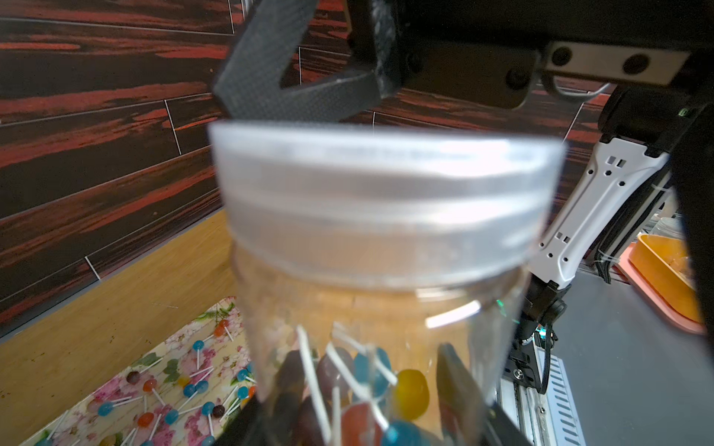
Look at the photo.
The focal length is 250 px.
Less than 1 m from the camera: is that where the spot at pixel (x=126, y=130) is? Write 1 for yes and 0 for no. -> 1
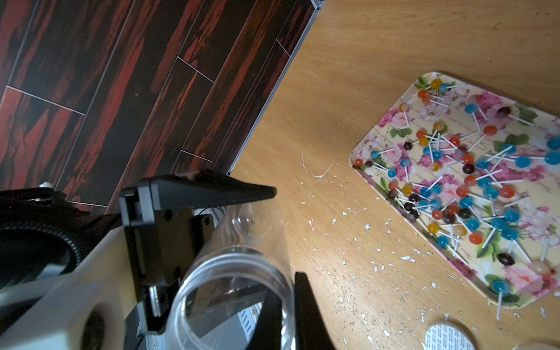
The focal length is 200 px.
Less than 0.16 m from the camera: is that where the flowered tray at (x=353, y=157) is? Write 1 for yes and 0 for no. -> 0
